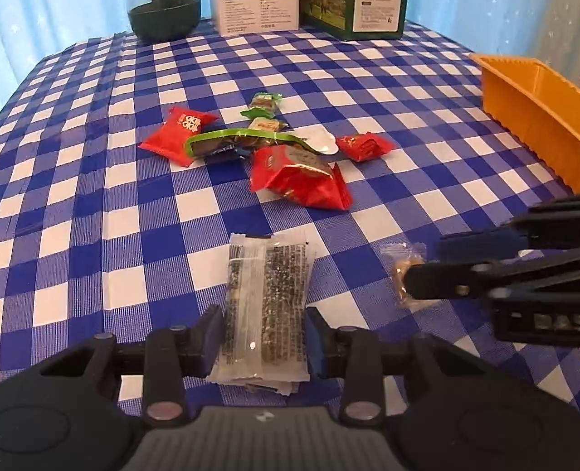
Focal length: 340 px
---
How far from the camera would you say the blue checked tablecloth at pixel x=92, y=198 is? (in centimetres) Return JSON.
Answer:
{"result_cm": 22.9}
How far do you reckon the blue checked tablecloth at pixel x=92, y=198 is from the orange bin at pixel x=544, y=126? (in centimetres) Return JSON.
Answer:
{"result_cm": 43.3}
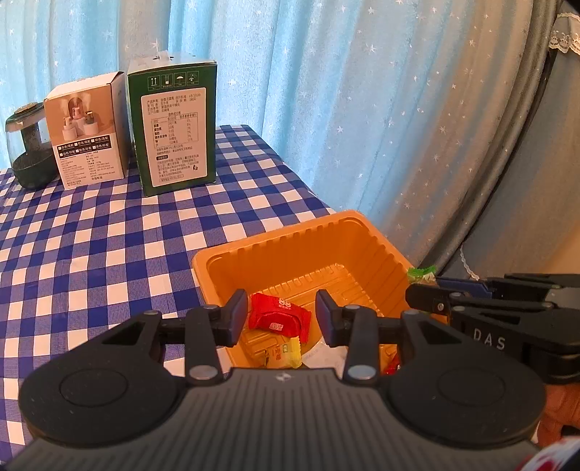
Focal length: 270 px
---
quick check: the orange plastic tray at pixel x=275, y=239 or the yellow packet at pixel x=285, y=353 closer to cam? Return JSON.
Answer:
{"result": "yellow packet"}
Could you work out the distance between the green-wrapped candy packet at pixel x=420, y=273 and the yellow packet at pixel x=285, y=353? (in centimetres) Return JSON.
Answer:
{"result_cm": 13.5}
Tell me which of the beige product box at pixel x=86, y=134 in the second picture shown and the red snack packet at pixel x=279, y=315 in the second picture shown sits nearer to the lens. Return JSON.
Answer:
{"result": "red snack packet"}
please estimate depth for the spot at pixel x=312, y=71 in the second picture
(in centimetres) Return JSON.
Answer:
{"result_cm": 63.3}
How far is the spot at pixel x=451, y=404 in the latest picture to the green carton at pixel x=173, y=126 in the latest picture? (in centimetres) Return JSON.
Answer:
{"result_cm": 41.1}
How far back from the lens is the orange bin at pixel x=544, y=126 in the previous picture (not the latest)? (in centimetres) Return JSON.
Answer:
{"result_cm": 26.8}
